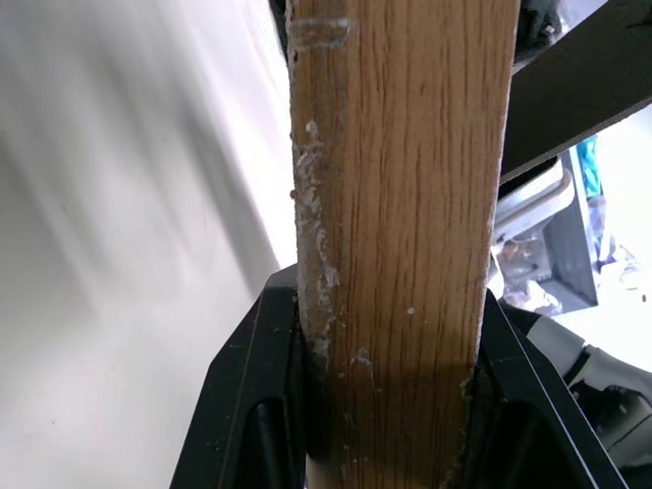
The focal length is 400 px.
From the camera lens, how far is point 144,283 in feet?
0.592

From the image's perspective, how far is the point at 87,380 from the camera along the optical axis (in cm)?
13.9

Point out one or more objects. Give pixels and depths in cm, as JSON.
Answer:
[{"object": "wood rail", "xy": [397, 205], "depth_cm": 5.8}]

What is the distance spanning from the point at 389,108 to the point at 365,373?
40mm

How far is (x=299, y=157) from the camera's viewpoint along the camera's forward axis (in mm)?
58

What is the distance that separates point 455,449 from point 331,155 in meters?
0.052

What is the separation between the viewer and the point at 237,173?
0.323m

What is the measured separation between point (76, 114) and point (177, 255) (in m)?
0.079

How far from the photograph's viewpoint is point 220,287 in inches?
9.62

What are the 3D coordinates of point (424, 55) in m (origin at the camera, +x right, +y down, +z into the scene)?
(0.013, -0.026, 0.054)

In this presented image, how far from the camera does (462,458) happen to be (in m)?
0.067

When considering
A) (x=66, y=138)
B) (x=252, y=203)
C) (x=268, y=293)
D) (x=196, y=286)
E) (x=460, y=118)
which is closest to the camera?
(x=460, y=118)

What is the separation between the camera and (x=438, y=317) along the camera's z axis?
61 millimetres

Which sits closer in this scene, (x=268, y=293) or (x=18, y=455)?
(x=268, y=293)

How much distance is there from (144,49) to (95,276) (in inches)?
6.10

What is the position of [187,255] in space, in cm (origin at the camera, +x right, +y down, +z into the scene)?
(-7.6, 0.5, 22.0)

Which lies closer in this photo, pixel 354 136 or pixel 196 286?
pixel 354 136

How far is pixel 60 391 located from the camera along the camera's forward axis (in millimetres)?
129
